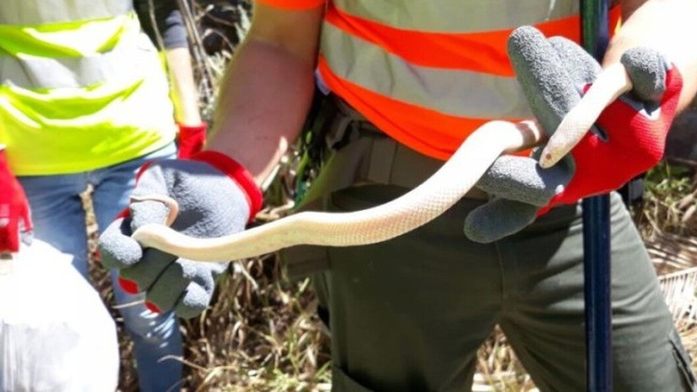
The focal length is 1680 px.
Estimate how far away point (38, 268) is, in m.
2.585
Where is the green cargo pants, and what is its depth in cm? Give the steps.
Location: (475, 288)
Edge pixels: (291, 249), (682, 348)
Span in the image = √((682 − 291)² + (348 − 249)²) = 403 px
Physical span ≈ 48.2 cm
Depth = focal length × physical span ÷ span in the image = 1680 × 48.2 ÷ 403 = 200.9 cm
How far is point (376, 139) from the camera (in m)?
1.979
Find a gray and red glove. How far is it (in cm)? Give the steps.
Location: (595, 152)
Edge pixels: (470, 238), (656, 51)
Span in the image = √((656 − 470)² + (238 − 51)²) = 264 px
Physical span ≈ 24.7 cm
Depth = focal length × physical span ÷ span in the image = 1680 × 24.7 ÷ 264 = 157.2 cm
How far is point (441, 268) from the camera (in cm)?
197.5
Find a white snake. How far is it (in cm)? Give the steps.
Location: (387, 212)
Edge pixels: (144, 245), (626, 88)
Span in the image = √((626 − 144)² + (245 − 88)²) = 507 px
Physical span ≈ 46.3 cm
Depth = focal length × physical span ÷ span in the image = 1680 × 46.3 ÷ 507 = 153.4 cm
